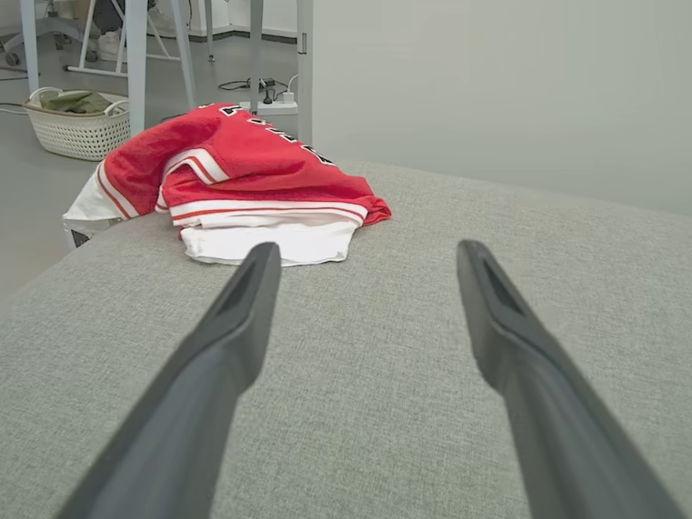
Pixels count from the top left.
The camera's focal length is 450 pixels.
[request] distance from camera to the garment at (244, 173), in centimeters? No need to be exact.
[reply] 35 cm
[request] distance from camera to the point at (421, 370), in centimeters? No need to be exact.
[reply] 27 cm
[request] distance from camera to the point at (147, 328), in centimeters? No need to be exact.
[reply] 30 cm
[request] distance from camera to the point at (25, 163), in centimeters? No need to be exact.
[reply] 137 cm
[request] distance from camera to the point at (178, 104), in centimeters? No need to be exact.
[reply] 179 cm
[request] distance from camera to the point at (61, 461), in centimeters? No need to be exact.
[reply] 23 cm
